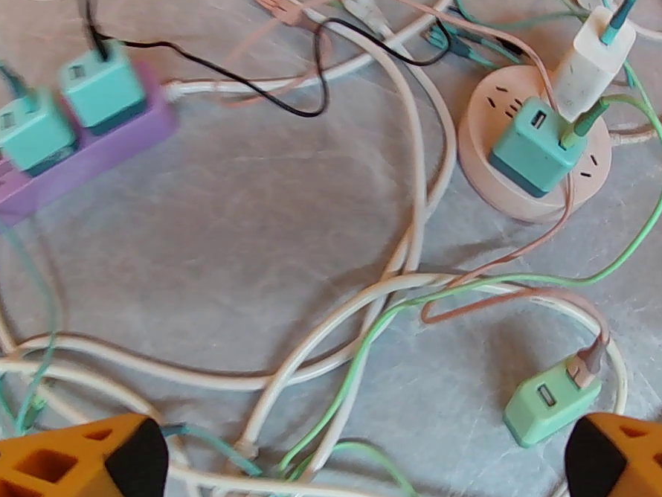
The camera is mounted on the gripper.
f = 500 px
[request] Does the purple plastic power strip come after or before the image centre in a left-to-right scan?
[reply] before
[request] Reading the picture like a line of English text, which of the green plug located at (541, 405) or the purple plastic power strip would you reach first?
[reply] the purple plastic power strip
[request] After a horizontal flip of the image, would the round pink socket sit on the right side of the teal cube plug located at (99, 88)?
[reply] no
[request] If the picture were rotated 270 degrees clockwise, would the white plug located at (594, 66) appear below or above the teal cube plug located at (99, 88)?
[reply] above
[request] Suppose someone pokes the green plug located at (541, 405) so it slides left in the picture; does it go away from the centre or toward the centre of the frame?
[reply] toward the centre
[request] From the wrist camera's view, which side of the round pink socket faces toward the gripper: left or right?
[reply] left
